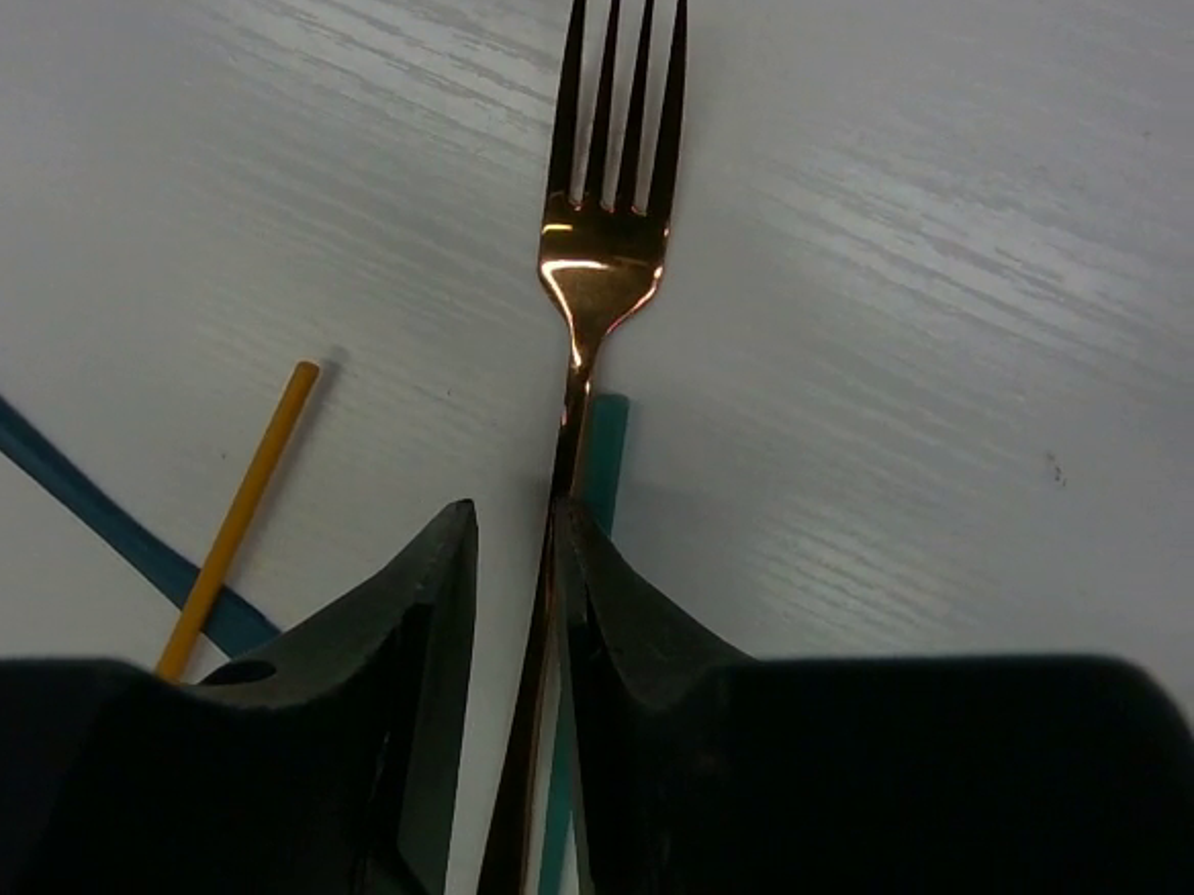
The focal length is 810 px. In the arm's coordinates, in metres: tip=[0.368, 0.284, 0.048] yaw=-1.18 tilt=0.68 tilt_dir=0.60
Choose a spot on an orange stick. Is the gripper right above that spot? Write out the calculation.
Orange stick: pixel (248, 511)
Where the gripper would land: (532, 486)
Offset right in the picture ~ -0.063 m
Offset up in the picture ~ -0.008 m
Picture right, in the arm's axes = (cos(yaw), sin(yaw)) = (cos(-1.18), sin(-1.18)) = (0.381, -0.925)
Picture up, in the arm's axes = (-sin(yaw), cos(yaw)) = (0.925, 0.381)
Move = offset right * picture right + offset up * picture up = -0.063 * (0.381, -0.925) + (-0.008) * (0.925, 0.381) = (-0.031, 0.055) m
Target = tip + move = (0.368, 0.284) + (-0.031, 0.055) = (0.337, 0.339) m
Distance to move = sqrt((-0.031)**2 + 0.055**2) = 0.063 m
Lined up (within 0.02 m)? 0.063 >= 0.02, so no
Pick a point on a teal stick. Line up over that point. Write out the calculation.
Teal stick: pixel (606, 450)
Where the gripper would land: (532, 486)
Offset right in the picture ~ 0.016 m
Offset up in the picture ~ 0.009 m
Picture right, in the arm's axes = (cos(yaw), sin(yaw)) = (cos(-1.18), sin(-1.18)) = (0.381, -0.925)
Picture up, in the arm's axes = (-sin(yaw), cos(yaw)) = (0.925, 0.381)
Move = offset right * picture right + offset up * picture up = 0.016 * (0.381, -0.925) + 0.009 * (0.925, 0.381) = (0.014, -0.011) m
Target = tip + move = (0.368, 0.284) + (0.014, -0.011) = (0.382, 0.273) m
Distance to move = sqrt(0.014**2 + (-0.011)**2) = 0.018 m
Lined up already (within 0.02 m)? 0.018 < 0.02, so yes
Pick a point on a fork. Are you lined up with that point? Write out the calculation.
Fork: pixel (606, 262)
Where the gripper would land: (532, 486)
Offset right in the picture ~ 0.016 m
Offset up in the picture ~ 0.045 m
Picture right, in the arm's axes = (cos(yaw), sin(yaw)) = (cos(-1.18), sin(-1.18)) = (0.381, -0.925)
Picture up, in the arm's axes = (-sin(yaw), cos(yaw)) = (0.925, 0.381)
Move = offset right * picture right + offset up * picture up = 0.016 * (0.381, -0.925) + 0.045 * (0.925, 0.381) = (0.048, 0.002) m
Target = tip + move = (0.368, 0.284) + (0.048, 0.002) = (0.416, 0.286) m
Distance to move = sqrt(0.048**2 + 0.002**2) = 0.048 m
Lined up (within 0.02 m)? 0.048 >= 0.02, so no
